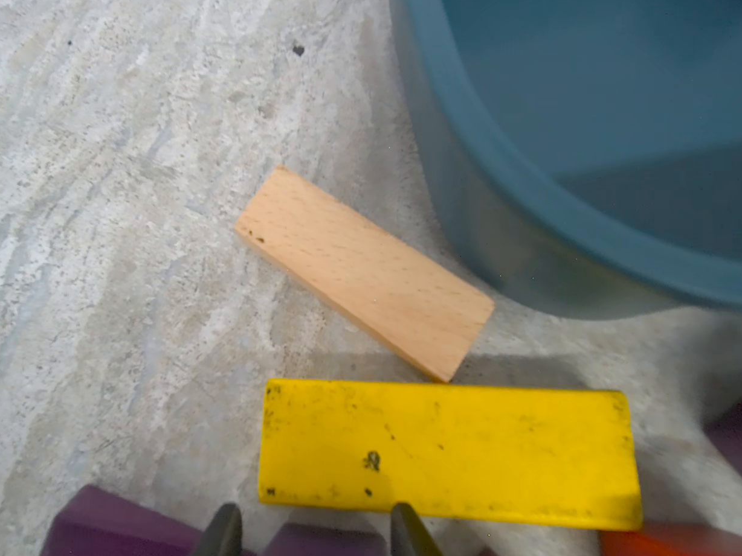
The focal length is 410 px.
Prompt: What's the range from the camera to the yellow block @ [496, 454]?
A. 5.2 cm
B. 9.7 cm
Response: B

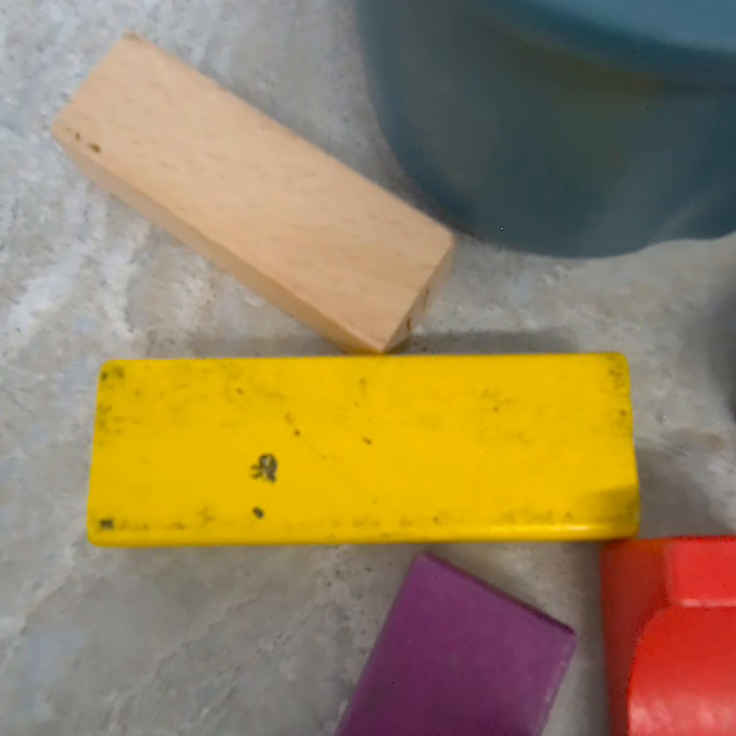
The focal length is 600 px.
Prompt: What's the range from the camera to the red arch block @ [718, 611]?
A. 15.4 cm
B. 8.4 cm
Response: B

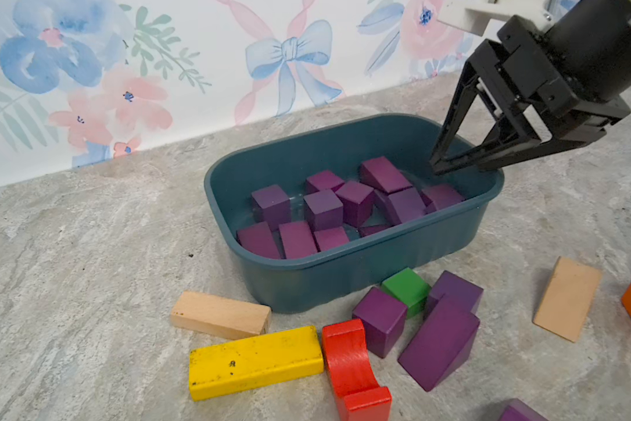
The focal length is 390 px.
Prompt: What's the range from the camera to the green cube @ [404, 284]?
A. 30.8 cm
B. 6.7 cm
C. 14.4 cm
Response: A

